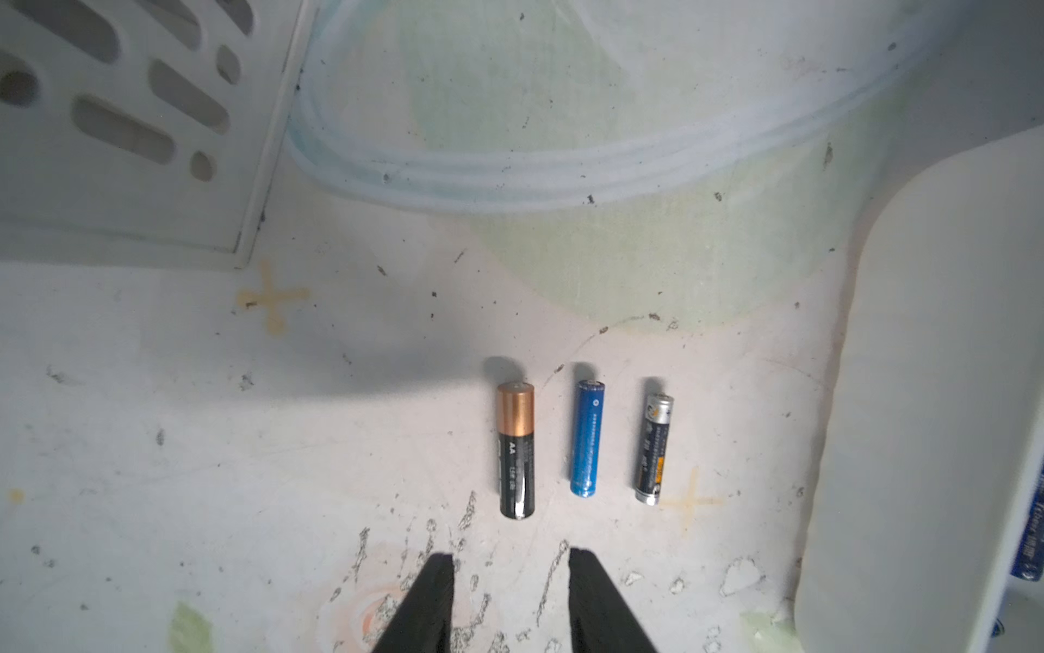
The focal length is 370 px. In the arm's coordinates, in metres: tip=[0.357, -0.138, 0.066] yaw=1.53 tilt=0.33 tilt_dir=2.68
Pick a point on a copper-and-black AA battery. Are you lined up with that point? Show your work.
Copper-and-black AA battery: at (513, 393)
Going straight down, the gripper lands at: (495, 463)
Gap right in the picture ≈ 0.007 m
Gap up in the picture ≈ 0.026 m
Picture right, in the arm's axes = (cos(yaw), sin(yaw)) = (cos(1.53), sin(1.53)) = (0.041, 0.999)
Picture up, in the arm's axes = (-sin(yaw), cos(yaw)) = (-0.999, 0.041)
Move = gap right · picture right + gap up · picture up = 0.007 · (0.041, 0.999) + 0.026 · (-0.999, 0.041) = (-0.026, 0.008) m
Goal = tip + move = (0.357, -0.138) + (-0.026, 0.008) = (0.331, -0.130) m
Distance to move = √((-0.026)² + 0.008²) = 0.027 m
Lined up (within 0.02 m)? 0.027 ≥ 0.02, so no
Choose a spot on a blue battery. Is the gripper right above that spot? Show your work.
Blue battery: at (589, 388)
Going straight down, the gripper lands at: (495, 463)
Gap right in the picture ≈ 0.036 m
Gap up in the picture ≈ 0.026 m
Picture right, in the arm's axes = (cos(yaw), sin(yaw)) = (cos(1.53), sin(1.53)) = (0.041, 0.999)
Picture up, in the arm's axes = (-sin(yaw), cos(yaw)) = (-0.999, 0.041)
Move = gap right · picture right + gap up · picture up = 0.036 · (0.041, 0.999) + 0.026 · (-0.999, 0.041) = (-0.024, 0.037) m
Goal = tip + move = (0.357, -0.138) + (-0.024, 0.037) = (0.333, -0.101) m
Distance to move = √((-0.024)² + 0.037²) = 0.044 m
Lined up (within 0.02 m)? 0.044 ≥ 0.02, so no
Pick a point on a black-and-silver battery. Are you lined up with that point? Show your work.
Black-and-silver battery: at (658, 402)
Going straight down, the gripper lands at: (495, 463)
Gap right in the picture ≈ 0.064 m
Gap up in the picture ≈ 0.020 m
Picture right, in the arm's axes = (cos(yaw), sin(yaw)) = (cos(1.53), sin(1.53)) = (0.041, 0.999)
Picture up, in the arm's axes = (-sin(yaw), cos(yaw)) = (-0.999, 0.041)
Move = gap right · picture right + gap up · picture up = 0.064 · (0.041, 0.999) + 0.020 · (-0.999, 0.041) = (-0.017, 0.065) m
Goal = tip + move = (0.357, -0.138) + (-0.017, 0.065) = (0.340, -0.073) m
Distance to move = √((-0.017)² + 0.065²) = 0.067 m
Lined up (within 0.02 m)? 0.067 ≥ 0.02, so no
